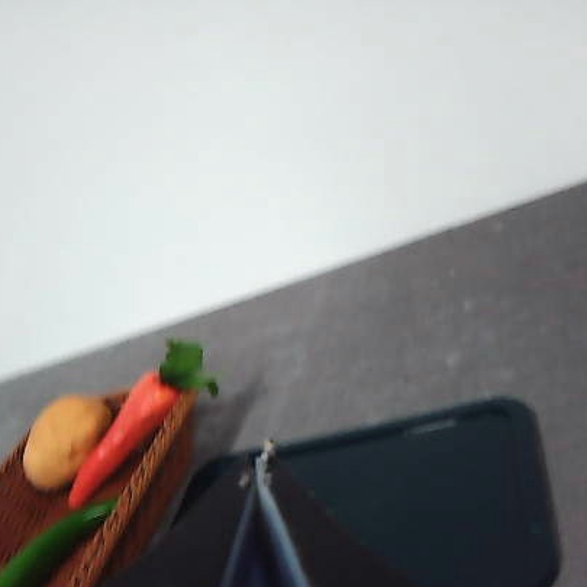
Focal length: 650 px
Prompt: I want to know the distance between the gripper fingertips and the long glossy green pepper. (Unit: inches) Number only.
Response: 16

